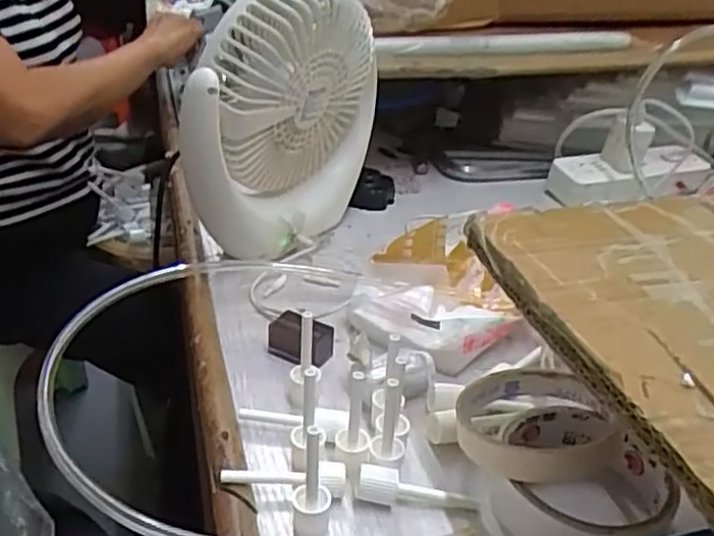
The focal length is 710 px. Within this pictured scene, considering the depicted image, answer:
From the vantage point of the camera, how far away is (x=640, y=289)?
0.31 meters

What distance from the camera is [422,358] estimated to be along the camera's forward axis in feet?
1.46

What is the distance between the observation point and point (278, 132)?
53.8cm

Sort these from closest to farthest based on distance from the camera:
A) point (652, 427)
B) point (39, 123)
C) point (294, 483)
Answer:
point (652, 427), point (294, 483), point (39, 123)

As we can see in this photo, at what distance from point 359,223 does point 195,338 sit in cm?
23.8

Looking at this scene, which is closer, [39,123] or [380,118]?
[39,123]

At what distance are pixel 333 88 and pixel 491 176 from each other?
0.25 metres

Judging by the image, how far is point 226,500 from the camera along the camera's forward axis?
361mm

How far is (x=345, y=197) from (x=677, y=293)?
15.54 inches

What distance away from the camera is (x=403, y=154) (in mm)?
801

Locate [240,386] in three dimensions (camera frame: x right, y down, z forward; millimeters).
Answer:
(-75, 77, 455)

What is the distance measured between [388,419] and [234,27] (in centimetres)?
29.4

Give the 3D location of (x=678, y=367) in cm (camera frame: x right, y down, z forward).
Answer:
(11.2, 3.5, 25.7)

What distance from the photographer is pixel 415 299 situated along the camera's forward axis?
0.47m

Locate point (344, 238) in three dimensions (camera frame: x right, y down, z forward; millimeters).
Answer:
(-11, -26, 634)

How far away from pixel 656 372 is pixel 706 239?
12.3 cm

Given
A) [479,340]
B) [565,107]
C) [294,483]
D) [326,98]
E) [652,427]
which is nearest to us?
[652,427]

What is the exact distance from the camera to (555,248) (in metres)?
0.34

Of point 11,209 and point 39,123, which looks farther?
point 11,209

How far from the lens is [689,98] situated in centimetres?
76.9

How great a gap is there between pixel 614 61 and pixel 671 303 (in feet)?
1.73

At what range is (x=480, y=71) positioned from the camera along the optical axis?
2.249ft

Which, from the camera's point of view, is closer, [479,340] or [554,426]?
[554,426]
